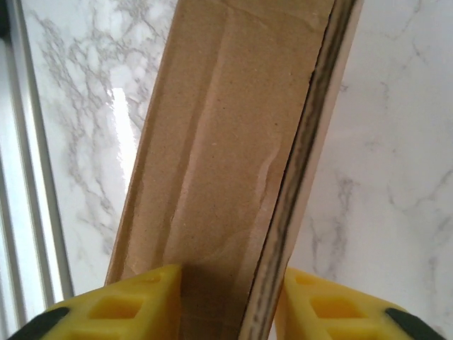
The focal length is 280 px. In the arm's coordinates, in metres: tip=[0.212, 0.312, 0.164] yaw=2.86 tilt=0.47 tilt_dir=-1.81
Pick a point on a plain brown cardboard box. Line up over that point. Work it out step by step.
Plain brown cardboard box: at (230, 98)
Going straight down, the gripper lands at: (228, 278)
Offset right in the picture ≈ 0.000 m
Offset up in the picture ≈ 0.060 m
Picture right, in the arm's axes = (cos(yaw), sin(yaw)) = (cos(2.86), sin(2.86)) = (-0.961, 0.278)
Picture up, in the arm's axes = (-sin(yaw), cos(yaw)) = (-0.278, -0.961)
Move = offset right · picture right + offset up · picture up = 0.000 · (-0.961, 0.278) + 0.060 · (-0.278, -0.961) = (-0.017, -0.058) m
Target = tip + move = (0.212, 0.312) + (-0.017, -0.058) = (0.195, 0.254) m
Length of the move = √((-0.017)² + (-0.058)²) = 0.060 m
Lined up to begin with (within 0.02 m)? 0.060 ≥ 0.02, so no
